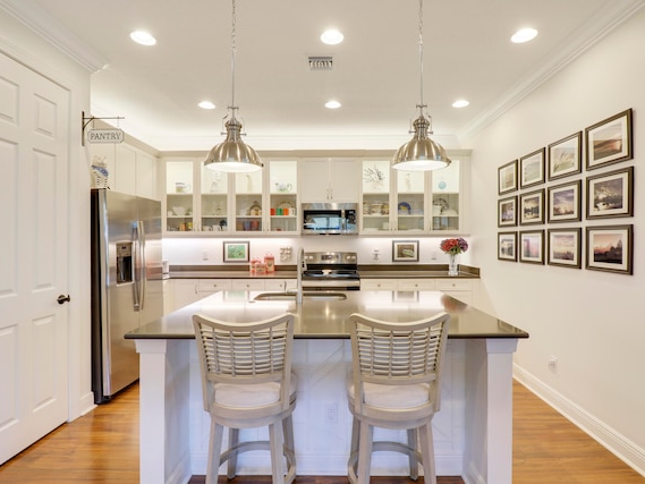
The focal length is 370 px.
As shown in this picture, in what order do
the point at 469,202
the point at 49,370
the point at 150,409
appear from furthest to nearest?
1. the point at 469,202
2. the point at 49,370
3. the point at 150,409

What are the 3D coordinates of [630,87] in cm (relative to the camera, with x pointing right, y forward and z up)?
(185, 217, 93)

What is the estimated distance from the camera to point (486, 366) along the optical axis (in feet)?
5.90

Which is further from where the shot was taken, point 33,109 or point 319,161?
point 319,161

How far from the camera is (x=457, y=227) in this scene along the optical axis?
15.7 ft

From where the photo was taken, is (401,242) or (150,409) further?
(401,242)

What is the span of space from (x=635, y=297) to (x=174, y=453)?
275 cm

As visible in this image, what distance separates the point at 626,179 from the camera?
2172 mm

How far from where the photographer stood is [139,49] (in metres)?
2.84

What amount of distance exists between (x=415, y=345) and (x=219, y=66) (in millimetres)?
2725

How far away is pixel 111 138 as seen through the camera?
2.84m

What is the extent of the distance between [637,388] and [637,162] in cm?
132

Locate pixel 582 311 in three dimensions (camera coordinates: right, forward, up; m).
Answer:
(1.87, 2.60, -0.50)

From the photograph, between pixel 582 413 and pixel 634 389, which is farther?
pixel 582 413

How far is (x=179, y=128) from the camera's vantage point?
4756 mm

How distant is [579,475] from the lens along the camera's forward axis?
6.75 ft

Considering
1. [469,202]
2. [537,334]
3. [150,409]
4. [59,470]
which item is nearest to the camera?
[150,409]

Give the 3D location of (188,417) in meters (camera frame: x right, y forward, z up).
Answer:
(-0.76, 2.13, -1.00)

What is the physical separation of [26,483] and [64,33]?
2.84 m

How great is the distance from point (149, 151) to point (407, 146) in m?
3.59

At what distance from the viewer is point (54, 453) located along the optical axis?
238 centimetres

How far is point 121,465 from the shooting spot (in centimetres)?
225

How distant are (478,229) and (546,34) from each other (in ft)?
7.75
